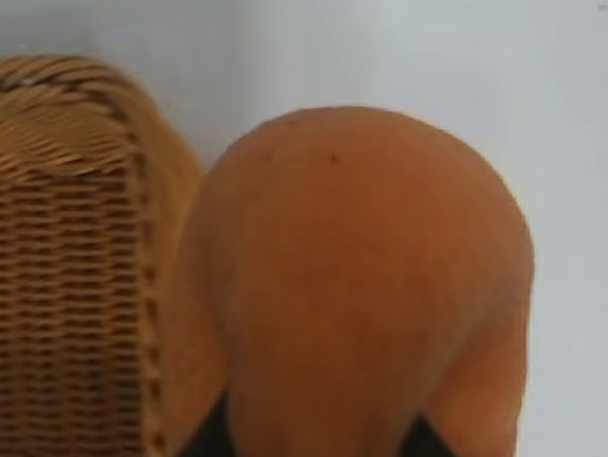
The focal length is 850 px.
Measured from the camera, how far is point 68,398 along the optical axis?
35.3 centimetres

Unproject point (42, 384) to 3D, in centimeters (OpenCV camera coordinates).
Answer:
(-10.7, 6.4, 35.6)

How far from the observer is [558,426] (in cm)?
29.0

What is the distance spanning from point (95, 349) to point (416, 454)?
10.96 inches

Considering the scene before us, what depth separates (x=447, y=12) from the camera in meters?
0.296

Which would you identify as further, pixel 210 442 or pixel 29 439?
pixel 29 439

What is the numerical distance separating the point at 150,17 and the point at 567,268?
0.603ft

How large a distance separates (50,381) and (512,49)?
225 mm

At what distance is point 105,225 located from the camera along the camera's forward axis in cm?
34.3

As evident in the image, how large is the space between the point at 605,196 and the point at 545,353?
56mm

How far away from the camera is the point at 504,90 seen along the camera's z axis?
0.291m

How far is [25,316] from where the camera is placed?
1.174 feet

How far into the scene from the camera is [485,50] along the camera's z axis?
0.292 metres

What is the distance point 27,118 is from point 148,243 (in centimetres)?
7.7

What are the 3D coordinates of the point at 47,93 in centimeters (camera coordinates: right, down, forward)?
(-7.5, -3.9, 24.7)

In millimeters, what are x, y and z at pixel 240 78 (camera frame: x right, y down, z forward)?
(-24, -57, 323)

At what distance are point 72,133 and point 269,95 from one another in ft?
0.240

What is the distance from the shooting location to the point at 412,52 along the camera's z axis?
30.0 cm

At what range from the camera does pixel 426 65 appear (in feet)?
0.980

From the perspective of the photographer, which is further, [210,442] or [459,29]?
[459,29]

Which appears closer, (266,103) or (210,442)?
(210,442)
